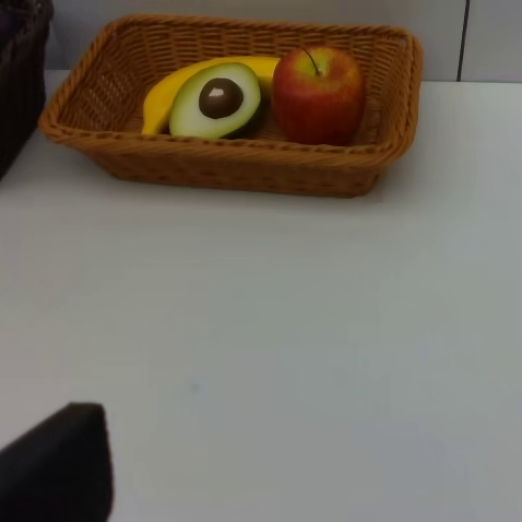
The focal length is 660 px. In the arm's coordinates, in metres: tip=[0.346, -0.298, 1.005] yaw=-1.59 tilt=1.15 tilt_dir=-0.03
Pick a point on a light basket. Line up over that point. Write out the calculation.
Light basket: at (234, 164)
Spot straight below the gripper: below the image
Gap right in the image ≈ -0.078 m
Gap up in the image ≈ 0.369 m
Image right, in the arm's axes = (cos(yaw), sin(yaw)) = (cos(-1.59), sin(-1.59)) = (-0.019, -1.000)
Image up, in the arm's axes = (-sin(yaw), cos(yaw)) = (1.000, -0.019)
Move = gap right × image right + gap up × image up = -0.078 × (-0.019, -1.000) + 0.369 × (1.000, -0.019) = (0.370, 0.071) m
Goal = tip + move = (0.346, -0.298) + (0.370, 0.071) = (0.716, -0.227) m
Distance to move = √(0.370² + 0.071²) = 0.377 m
Lined up before the move (within 0.02 m)? 0.377 ≥ 0.02, so no
